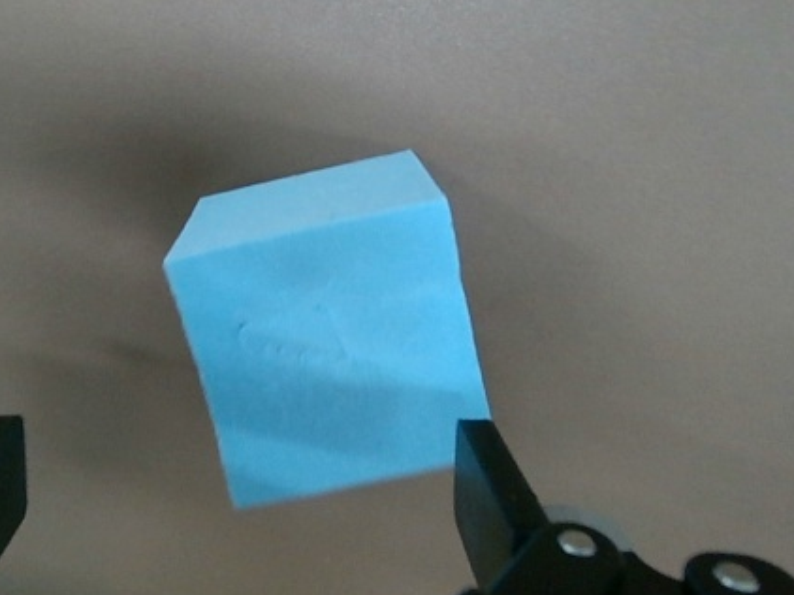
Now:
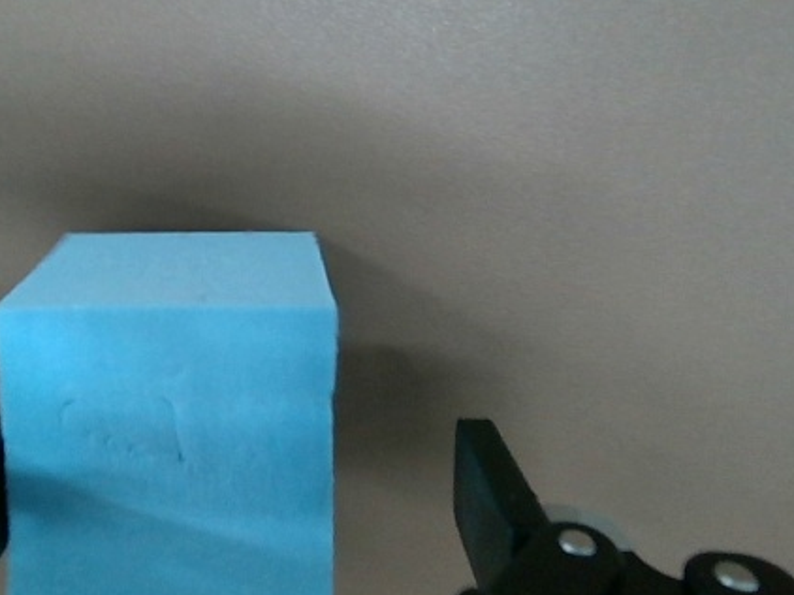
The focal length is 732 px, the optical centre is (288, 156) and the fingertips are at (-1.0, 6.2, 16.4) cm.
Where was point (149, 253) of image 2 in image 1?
[274, 195]
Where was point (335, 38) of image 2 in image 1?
[439, 6]
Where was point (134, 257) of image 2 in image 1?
[262, 200]
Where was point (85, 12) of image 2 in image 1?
out of view
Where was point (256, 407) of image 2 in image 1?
[398, 298]
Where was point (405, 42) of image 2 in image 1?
[502, 9]
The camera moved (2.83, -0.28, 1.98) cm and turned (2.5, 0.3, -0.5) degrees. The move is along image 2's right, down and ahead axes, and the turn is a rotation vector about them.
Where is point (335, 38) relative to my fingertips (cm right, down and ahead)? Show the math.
Match in image 1: (439, 6)
Lens distortion: small
Corrected for the turn = (439, 6) rotated by (-2.5, -0.3, 0.5) degrees = (435, 40)
Shift in x = 435 - 335 = 100 px
Pixels from centre = 435 - 288 = 147 px
Depth = (focal length · move right - pixels from centre · move ahead) / shift = (732 · 2.83 - 147 · 1.98) / 100 = (2071.56 - 291.06) / 100 = 1780.5 / 100 = 17.8 cm
Right of the camera = (x - centre x) · depth / focal length = (335 - 288) · 17.8 / 732 = 1.1 cm
Down from the camera = (y - centre y) · depth / focal length = (38 - 156) · 17.8 / 732 = -2.9 cm
Offset = (right, down, depth) - fingertips = (1.1, -2.9, 17.8) - (-1.0, 6.2, 16.4) = (2.1, -9.1, 1.4) cm
Would closing now pinch that exact spot? no
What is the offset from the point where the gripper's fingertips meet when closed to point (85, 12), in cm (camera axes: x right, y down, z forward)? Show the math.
Match in image 1: out of view, so can't triangulate
Depth ≈ 17.7 cm
Right of the camera = (x - centre x) · depth / focal length = (85 - 288) · 17.7 / 732 = -4.9 cm
Down from the camera = (y - centre y) · depth / focal length = (12 - 156) · 17.7 / 732 = -3.5 cm
Offset = (right, down, depth) - fingertips = (-4.9, -3.5, 17.7) - (-1.0, 6.2, 16.4) = (-3.9, -9.7, 1.3) cm
Would closing now pinch that exact spot? no
